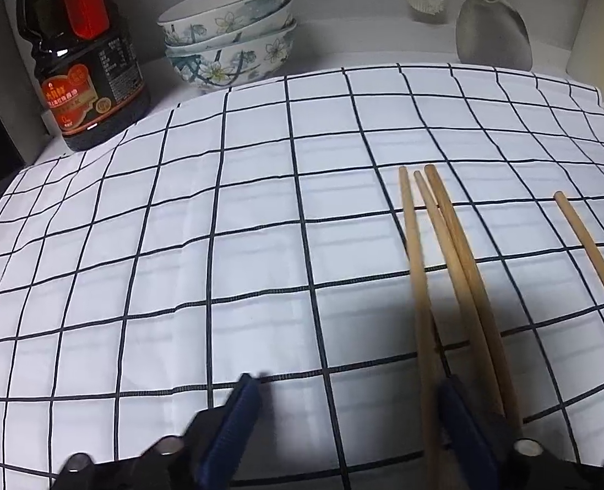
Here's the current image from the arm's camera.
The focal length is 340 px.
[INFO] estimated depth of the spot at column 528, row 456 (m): 0.054
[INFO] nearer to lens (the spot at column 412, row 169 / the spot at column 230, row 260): spot at column 230, row 260
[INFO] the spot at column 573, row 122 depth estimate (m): 0.229
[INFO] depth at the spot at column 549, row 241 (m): 0.151
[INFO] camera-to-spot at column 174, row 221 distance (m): 0.187
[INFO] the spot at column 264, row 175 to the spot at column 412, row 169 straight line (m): 0.089
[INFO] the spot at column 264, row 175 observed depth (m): 0.202
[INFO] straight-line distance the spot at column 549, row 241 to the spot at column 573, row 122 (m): 0.184
